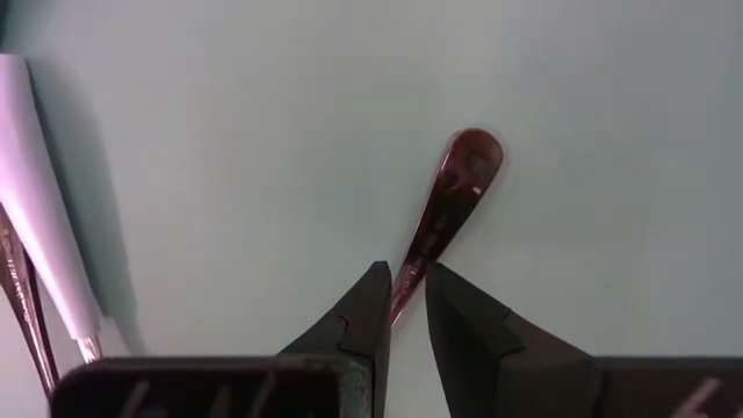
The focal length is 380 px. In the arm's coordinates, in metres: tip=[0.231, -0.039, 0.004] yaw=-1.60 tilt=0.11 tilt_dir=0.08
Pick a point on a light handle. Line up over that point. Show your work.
Light handle: pixel (47, 197)
Spot straight below the gripper: (407, 264)
Gap right in the image ~ -0.110 m
Gap up in the image ~ 0.023 m
Image right, in the arm's axes = (cos(yaw), sin(yaw)) = (cos(-1.60), sin(-1.60)) = (-0.029, -1.000)
Image up, in the arm's axes = (-sin(yaw), cos(yaw)) = (1.000, -0.029)
Move = gap right * image right + gap up * image up = -0.110 * (-0.029, -1.000) + 0.023 * (1.000, -0.029) = (0.026, 0.109) m
Target = tip + move = (0.231, -0.039) + (0.026, 0.109) = (0.257, 0.070) m
Distance to move = sqrt(0.026**2 + 0.109**2) = 0.112 m
Lined up already (within 0.02 m)? 0.112 >= 0.02, so no
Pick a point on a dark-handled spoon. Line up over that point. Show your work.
Dark-handled spoon: pixel (455, 192)
Spot straight below the gripper: (407, 264)
Gap right in the image ~ 0.013 m
Gap up in the image ~ 0.024 m
Image right, in the arm's axes = (cos(yaw), sin(yaw)) = (cos(-1.60), sin(-1.60)) = (-0.029, -1.000)
Image up, in the arm's axes = (-sin(yaw), cos(yaw)) = (1.000, -0.029)
Move = gap right * image right + gap up * image up = 0.013 * (-0.029, -1.000) + 0.024 * (1.000, -0.029) = (0.024, -0.014) m
Target = tip + move = (0.231, -0.039) + (0.024, -0.014) = (0.255, -0.053) m
Distance to move = sqrt(0.024**2 + (-0.014)**2) = 0.028 m
Lined up already (within 0.02 m)? 0.028 >= 0.02, so no
